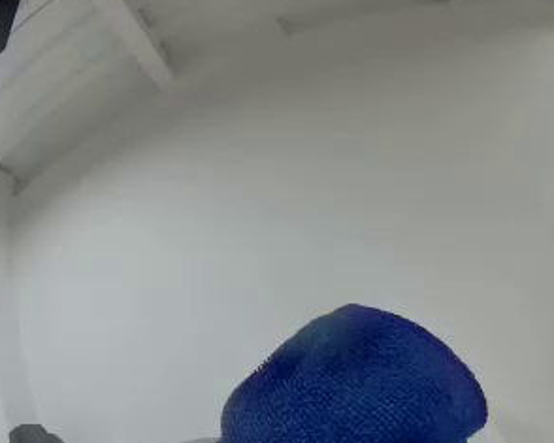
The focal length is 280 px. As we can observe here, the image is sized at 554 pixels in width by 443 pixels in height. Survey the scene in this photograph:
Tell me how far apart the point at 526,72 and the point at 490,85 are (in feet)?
1.15

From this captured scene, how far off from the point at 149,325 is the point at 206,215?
49.2cm

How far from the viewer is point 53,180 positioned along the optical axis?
4.882ft

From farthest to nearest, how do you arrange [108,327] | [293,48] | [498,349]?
[293,48]
[108,327]
[498,349]

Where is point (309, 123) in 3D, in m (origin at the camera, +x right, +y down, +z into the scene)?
(0.137, -0.428, 1.242)

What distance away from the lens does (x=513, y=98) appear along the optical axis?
1.18m

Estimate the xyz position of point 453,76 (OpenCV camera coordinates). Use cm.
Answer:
(85.5, -77.4, 126.5)

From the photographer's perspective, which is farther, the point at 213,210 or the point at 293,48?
the point at 293,48

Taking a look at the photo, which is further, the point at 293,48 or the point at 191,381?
the point at 293,48

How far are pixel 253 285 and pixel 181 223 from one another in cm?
41.2

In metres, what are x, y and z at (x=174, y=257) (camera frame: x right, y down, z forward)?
(-0.415, 0.134, 1.123)

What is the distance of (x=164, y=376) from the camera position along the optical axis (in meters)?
0.95

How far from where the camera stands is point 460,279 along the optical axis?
89.5cm

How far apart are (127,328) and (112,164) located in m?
0.83

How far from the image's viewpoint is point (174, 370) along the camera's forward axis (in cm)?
95.4

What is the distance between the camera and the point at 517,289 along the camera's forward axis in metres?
0.85

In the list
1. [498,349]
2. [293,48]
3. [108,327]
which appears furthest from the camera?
[293,48]

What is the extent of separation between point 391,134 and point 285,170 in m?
0.47

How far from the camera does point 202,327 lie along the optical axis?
0.99 metres

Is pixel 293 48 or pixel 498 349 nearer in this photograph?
pixel 498 349

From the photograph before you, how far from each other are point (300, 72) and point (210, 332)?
1.25 metres

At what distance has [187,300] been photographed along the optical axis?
3.422ft

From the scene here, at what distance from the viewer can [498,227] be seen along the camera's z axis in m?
0.95
